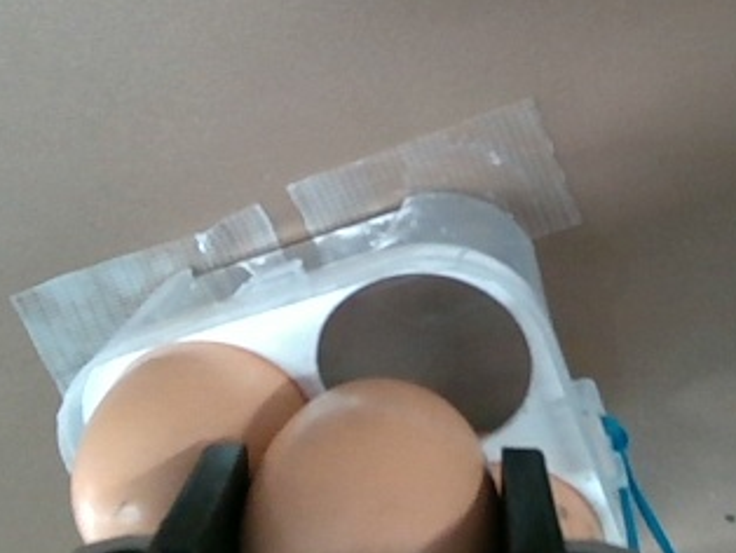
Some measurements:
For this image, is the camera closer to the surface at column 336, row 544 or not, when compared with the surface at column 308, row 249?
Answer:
yes
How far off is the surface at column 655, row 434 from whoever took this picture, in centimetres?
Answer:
21.8 cm
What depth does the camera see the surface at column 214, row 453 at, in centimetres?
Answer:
15.8 cm
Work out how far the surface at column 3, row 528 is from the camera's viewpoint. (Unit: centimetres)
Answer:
25.6 cm
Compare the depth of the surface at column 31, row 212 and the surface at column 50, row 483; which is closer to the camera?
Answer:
the surface at column 31, row 212
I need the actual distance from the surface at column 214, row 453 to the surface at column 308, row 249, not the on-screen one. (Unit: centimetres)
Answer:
5.6 cm
